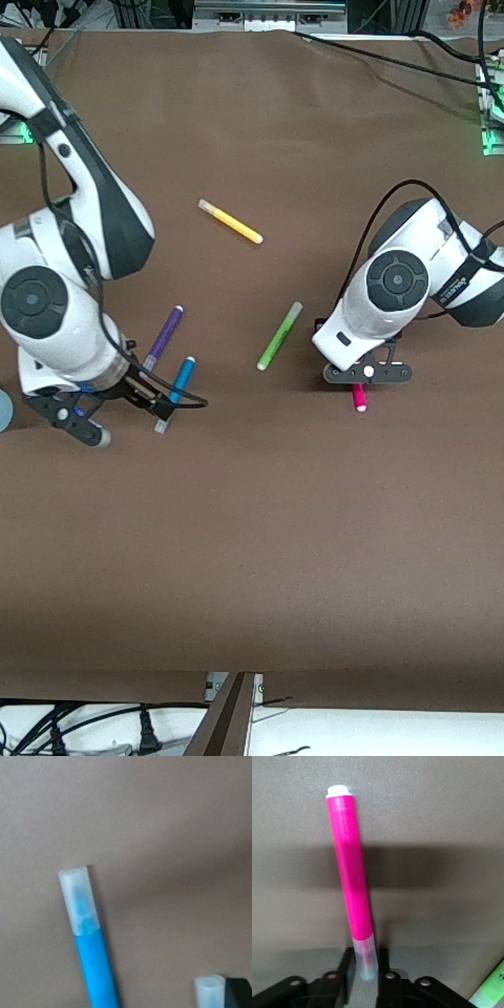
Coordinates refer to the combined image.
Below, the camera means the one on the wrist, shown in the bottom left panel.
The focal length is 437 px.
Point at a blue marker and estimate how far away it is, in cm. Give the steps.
Position in the image: (97, 991)
Edges: (83, 980), (112, 973)
Size in the image = sqrt((112 - 83)**2 + (980 - 973)**2) = 30 px
Physical size ~ 1.7 cm
Distance = focal length * physical size / size in the image = 437 * 1.7 / 30 = 24.8 cm
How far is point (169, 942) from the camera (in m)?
0.24
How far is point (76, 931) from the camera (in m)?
0.24
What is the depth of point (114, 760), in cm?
22.6
